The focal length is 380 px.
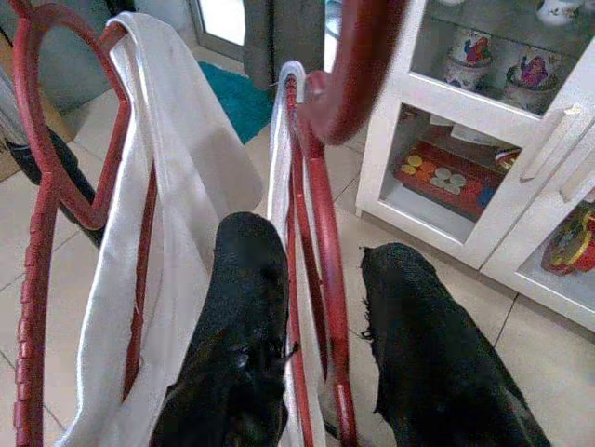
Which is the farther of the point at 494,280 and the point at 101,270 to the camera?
the point at 494,280

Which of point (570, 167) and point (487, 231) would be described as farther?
point (487, 231)

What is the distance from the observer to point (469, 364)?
0.06m

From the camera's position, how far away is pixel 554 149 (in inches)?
23.62

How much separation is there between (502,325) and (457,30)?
655mm

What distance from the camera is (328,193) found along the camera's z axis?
9.3 cm

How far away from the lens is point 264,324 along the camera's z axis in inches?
2.60

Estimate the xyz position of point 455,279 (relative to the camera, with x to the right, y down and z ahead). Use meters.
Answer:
(0.399, 0.151, 0.949)

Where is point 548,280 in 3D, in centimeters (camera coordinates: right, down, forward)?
(56.3, 13.6, 83.6)

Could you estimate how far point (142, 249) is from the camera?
182 millimetres

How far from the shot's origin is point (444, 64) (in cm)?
76.1

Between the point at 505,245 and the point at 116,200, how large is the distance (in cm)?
83.6

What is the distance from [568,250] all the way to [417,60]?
0.51 metres

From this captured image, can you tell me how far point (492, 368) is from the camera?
0.06 metres

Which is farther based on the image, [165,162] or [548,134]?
[548,134]

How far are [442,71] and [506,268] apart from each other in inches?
18.13

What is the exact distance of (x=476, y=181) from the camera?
97.6cm
